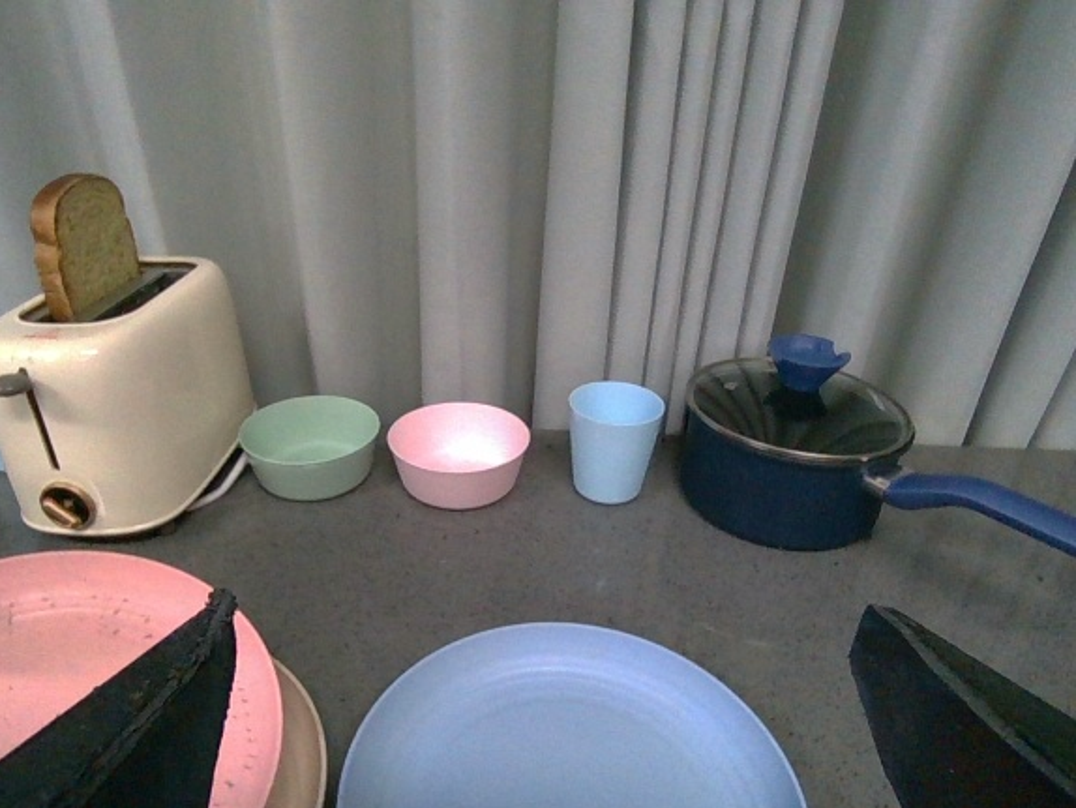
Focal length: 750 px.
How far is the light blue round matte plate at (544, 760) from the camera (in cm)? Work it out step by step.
Physical span: about 22.2 cm
Edge pixels: (345, 761), (786, 761)
Span in the image = 786 - 345 = 441 px
Distance from the camera = focal length * physical span / span in the image = 750 * 22.2 / 441 = 37.8 cm
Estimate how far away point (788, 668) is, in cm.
46.5
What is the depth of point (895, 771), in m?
0.091
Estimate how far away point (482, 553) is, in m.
0.560
